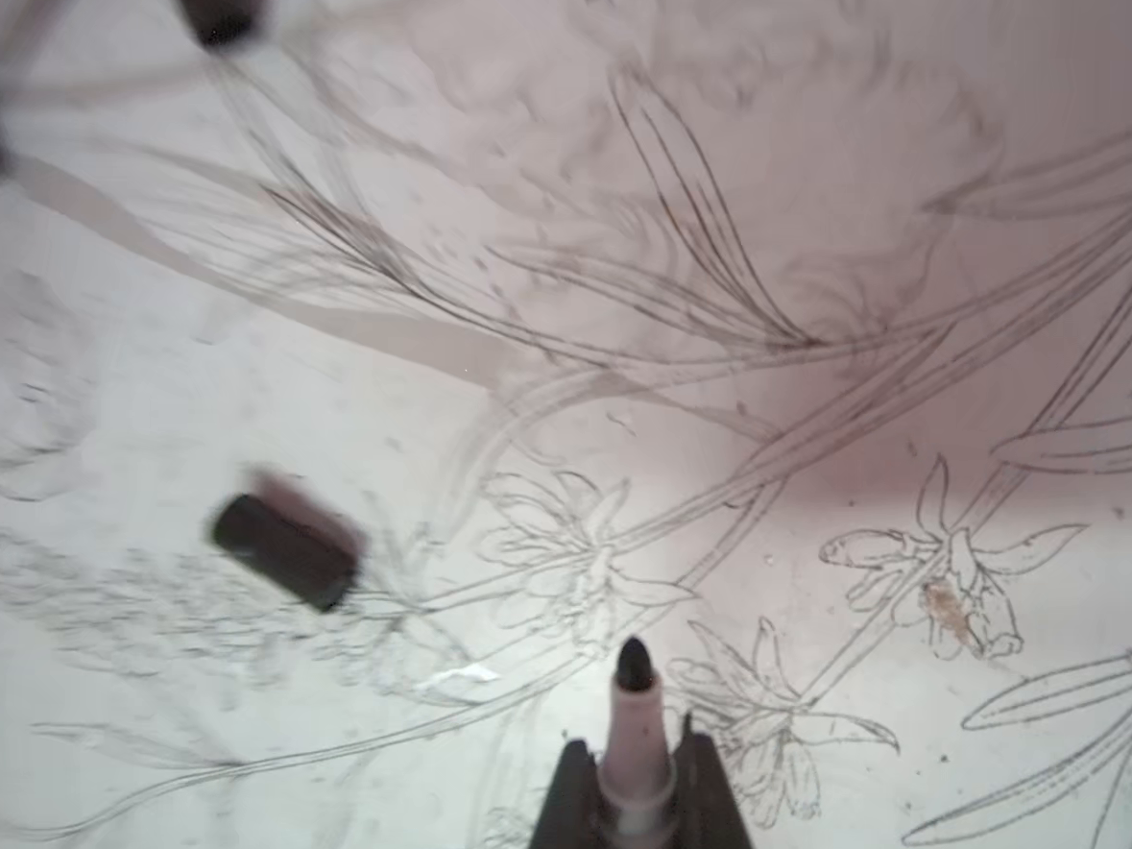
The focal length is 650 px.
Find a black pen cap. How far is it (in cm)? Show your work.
Position in the image: (300, 559)
Edge pixels: (221, 511), (349, 587)
Span in the image = sqrt((349 - 221)^2 + (587 - 511)^2) = 149 px
True span ≈ 3.6 cm
Depth = focal length * true span / span in the image = 650 * 3.6 / 149 = 15.7 cm
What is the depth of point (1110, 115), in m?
0.108
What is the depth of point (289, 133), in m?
0.146
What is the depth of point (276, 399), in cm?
16.0
